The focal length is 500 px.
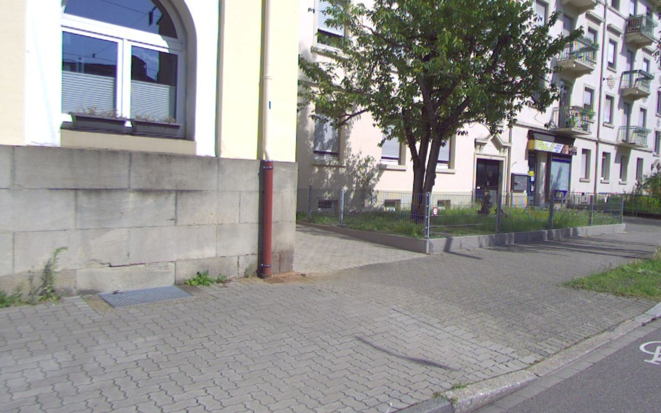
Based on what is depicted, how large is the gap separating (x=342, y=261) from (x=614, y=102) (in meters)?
27.3

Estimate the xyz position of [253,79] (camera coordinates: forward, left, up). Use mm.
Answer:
(6811, 1022, 1647)

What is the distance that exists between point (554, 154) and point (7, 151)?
23.5m

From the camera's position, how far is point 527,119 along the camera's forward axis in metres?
22.4

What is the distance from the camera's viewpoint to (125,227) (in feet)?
19.1

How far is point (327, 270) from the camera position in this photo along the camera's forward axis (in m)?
7.67

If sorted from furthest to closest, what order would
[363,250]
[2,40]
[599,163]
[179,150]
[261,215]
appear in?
[599,163] > [363,250] > [261,215] > [179,150] > [2,40]

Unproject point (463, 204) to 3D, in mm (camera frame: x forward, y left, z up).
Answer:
(17825, -4805, 75)

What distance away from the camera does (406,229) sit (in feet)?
34.0

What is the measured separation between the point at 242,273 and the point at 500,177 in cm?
1755

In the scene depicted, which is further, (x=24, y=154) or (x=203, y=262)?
(x=203, y=262)

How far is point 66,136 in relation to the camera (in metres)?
5.52

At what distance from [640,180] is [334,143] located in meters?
25.8

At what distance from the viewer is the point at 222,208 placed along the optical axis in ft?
21.5

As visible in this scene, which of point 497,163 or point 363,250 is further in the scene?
point 497,163

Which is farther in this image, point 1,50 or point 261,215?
point 261,215

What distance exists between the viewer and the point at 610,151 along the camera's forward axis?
95.2 feet

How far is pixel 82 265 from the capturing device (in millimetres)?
5582

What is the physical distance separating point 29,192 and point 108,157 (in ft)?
2.66

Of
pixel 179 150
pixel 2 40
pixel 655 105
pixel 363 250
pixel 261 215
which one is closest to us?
pixel 2 40

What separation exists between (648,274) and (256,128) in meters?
6.71

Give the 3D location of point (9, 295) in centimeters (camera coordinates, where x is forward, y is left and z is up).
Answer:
(516, 312, -84)

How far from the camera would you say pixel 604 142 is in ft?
91.8
